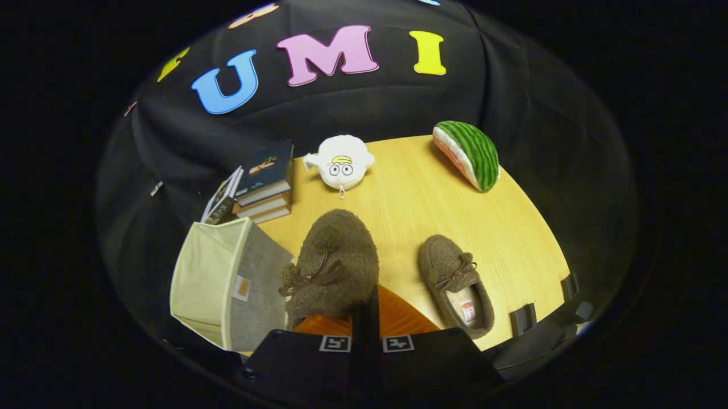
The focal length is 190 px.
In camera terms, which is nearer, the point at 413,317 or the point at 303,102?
the point at 413,317

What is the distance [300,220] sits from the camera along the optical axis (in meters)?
0.475

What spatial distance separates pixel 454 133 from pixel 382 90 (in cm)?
40.1

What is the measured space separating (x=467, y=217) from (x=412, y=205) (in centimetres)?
14.1

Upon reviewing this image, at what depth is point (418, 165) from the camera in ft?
1.841

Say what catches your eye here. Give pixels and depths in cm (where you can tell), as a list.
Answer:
- fuzzy brown slipper (335,264)
- plush watermelon slice (469,153): 39.5 cm
- storage box (259,287): 24.4 cm
- wooden table (421,204): 45.1 cm
- white plush toy (342,162): 46.8 cm

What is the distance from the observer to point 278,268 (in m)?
0.318

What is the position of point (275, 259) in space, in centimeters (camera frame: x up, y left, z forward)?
(-10.5, 17.9, 31.6)

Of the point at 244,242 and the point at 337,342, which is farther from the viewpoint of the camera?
the point at 244,242

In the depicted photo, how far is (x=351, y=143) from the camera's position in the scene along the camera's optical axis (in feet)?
1.660

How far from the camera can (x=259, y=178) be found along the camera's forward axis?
435 mm

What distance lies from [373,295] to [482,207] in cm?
42.1

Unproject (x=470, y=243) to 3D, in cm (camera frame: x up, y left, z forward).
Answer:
(-7.9, -21.9, 35.6)

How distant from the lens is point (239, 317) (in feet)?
0.555

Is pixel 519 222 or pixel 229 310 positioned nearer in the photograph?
pixel 229 310

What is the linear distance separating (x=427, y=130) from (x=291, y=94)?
64.4cm

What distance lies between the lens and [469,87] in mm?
613

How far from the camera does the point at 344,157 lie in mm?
472
